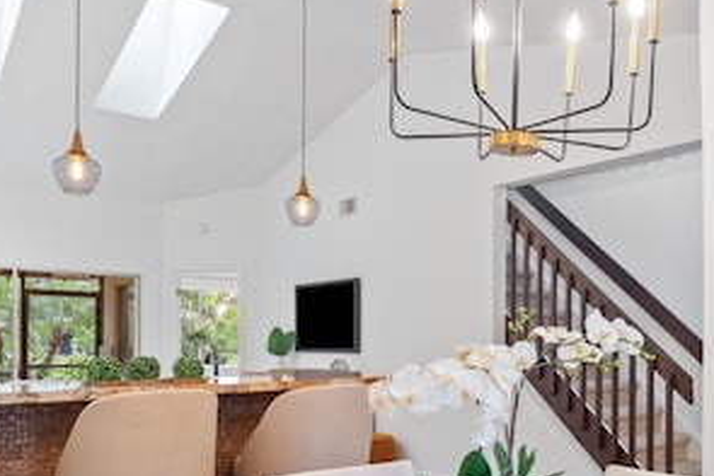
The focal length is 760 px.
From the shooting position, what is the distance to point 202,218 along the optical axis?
28.4ft

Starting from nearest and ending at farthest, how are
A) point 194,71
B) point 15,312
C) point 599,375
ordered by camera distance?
point 599,375, point 194,71, point 15,312

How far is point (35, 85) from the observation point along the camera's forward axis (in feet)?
21.0

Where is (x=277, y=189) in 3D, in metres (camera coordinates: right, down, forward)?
(-0.74, -0.45, 8.08)

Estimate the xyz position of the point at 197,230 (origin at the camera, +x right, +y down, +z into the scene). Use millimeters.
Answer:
(-1612, -31, 8649)

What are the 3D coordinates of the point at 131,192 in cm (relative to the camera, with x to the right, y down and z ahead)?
(-218, -41, 841)

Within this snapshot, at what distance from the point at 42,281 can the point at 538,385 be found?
546cm

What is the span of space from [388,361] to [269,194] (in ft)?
8.64

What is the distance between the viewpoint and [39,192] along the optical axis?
8.19 metres

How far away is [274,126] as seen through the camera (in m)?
7.27

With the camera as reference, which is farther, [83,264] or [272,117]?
[83,264]

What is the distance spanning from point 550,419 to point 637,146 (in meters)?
1.78

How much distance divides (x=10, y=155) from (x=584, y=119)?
509 cm

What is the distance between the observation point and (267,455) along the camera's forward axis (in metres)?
3.06

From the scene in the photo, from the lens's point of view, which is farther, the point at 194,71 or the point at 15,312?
the point at 15,312

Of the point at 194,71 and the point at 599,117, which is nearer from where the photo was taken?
the point at 599,117

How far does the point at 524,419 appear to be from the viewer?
15.8 feet

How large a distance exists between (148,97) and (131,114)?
0.65 ft

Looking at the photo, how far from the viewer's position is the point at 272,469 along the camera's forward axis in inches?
120

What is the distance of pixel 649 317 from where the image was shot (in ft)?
17.1

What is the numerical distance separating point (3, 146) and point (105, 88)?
118 cm

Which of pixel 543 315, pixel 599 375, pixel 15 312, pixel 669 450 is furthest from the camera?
pixel 15 312

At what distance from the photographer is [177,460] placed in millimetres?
2782
